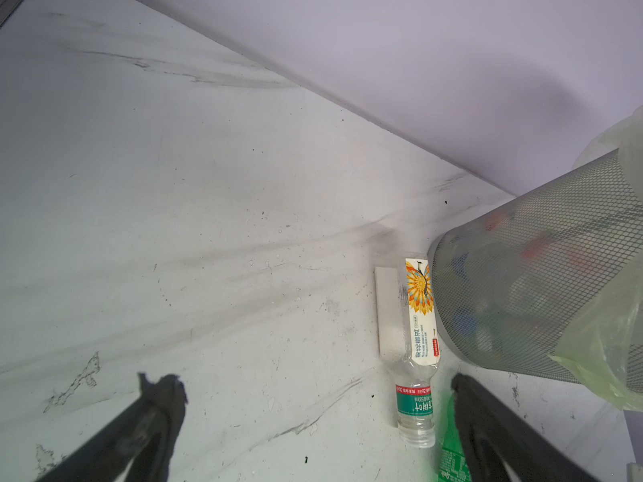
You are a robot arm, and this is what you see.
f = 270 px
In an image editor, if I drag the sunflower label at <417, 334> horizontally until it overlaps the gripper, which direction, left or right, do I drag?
Left
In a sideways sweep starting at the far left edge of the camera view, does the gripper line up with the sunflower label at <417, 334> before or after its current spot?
After
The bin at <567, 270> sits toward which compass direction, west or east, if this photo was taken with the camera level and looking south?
West
